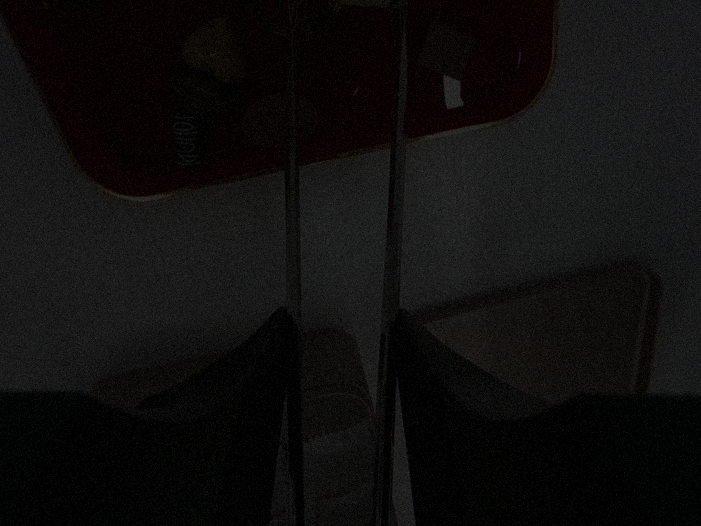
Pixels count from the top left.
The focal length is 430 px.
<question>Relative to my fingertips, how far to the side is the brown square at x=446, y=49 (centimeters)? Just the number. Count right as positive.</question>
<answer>4.9</answer>
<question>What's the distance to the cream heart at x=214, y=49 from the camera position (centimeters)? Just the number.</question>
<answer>19.5</answer>
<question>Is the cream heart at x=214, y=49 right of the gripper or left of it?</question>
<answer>left</answer>
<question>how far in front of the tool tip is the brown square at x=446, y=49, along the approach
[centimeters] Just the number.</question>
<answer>12.5</answer>
